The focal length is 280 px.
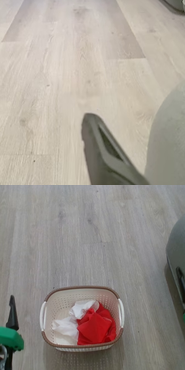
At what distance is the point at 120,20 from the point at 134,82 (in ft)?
2.470

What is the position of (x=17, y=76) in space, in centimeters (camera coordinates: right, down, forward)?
(-33.4, -7.0, 125.4)

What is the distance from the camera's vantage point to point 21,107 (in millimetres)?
1047

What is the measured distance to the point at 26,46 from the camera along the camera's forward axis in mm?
1530

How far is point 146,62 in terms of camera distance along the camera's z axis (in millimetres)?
1331

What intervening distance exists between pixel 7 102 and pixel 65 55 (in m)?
0.459

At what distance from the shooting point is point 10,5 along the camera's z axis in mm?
2239

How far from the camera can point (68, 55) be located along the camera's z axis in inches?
56.03

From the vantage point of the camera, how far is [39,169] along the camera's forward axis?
799 mm

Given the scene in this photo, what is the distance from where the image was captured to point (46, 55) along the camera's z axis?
1.429 meters

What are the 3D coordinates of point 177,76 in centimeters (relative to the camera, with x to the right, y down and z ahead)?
(31.8, -6.4, 122.0)

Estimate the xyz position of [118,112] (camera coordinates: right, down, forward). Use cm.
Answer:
(8.4, 6.7, 102.4)

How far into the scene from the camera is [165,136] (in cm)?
49.9

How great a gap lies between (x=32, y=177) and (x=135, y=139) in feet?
1.068

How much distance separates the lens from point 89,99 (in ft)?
3.566
